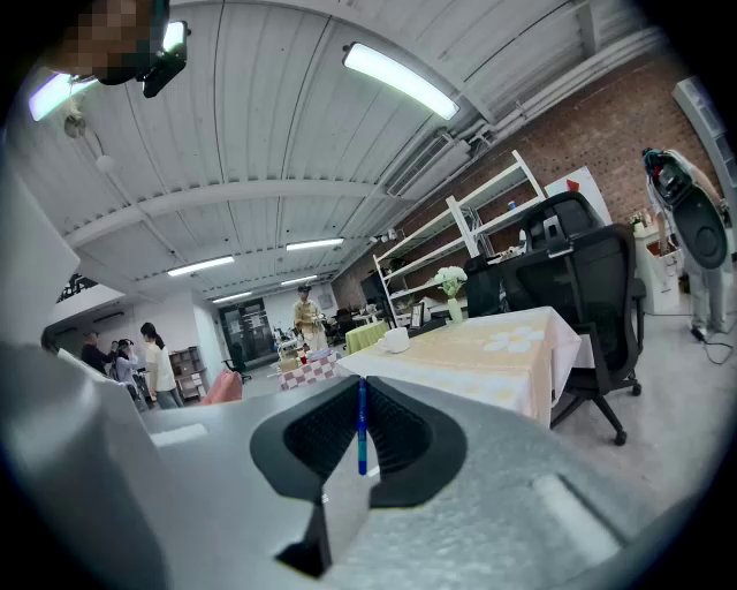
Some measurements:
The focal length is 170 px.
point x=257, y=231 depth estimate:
9.1 feet
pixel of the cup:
x=394, y=340
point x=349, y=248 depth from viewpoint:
16.9 feet
